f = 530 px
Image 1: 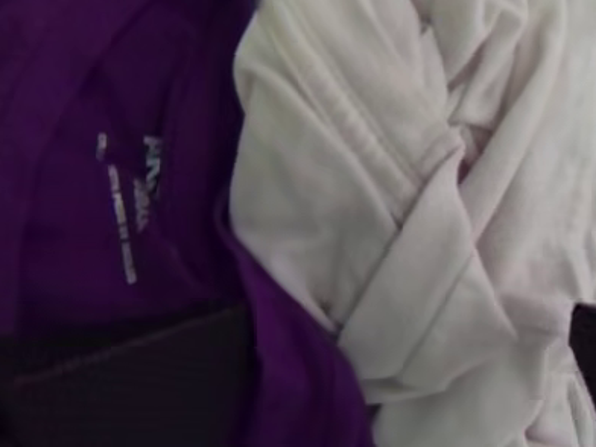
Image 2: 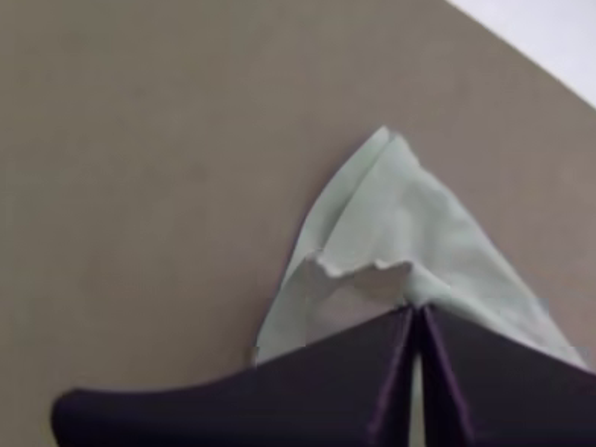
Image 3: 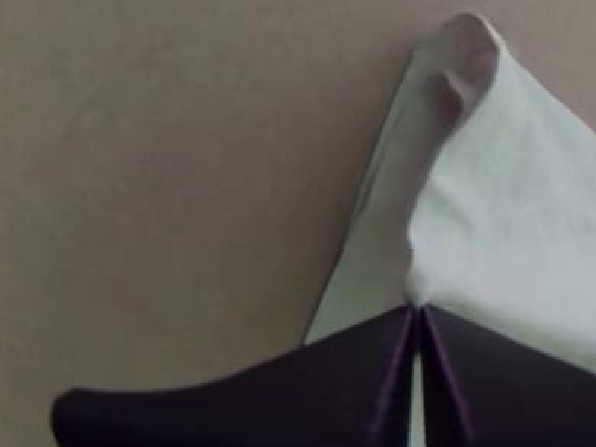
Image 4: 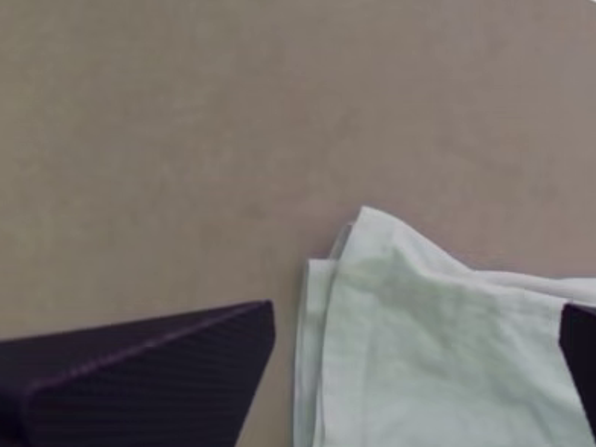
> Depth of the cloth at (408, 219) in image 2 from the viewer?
Close to 26.9 cm.
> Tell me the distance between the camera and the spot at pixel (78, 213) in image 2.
The camera is 23.3 cm from the spot at pixel (78, 213) in image 2.
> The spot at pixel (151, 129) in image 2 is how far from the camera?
Somewhere near 25.2 cm.
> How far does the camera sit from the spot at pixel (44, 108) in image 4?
The spot at pixel (44, 108) in image 4 sits about 24.7 cm away.
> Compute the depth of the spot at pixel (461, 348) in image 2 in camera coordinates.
Maybe 7.4 cm.
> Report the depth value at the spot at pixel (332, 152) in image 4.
27.0 cm, roughly.
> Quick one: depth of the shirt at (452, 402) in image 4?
26.2 cm or so.
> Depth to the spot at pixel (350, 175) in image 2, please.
I'd estimate 27.6 cm.
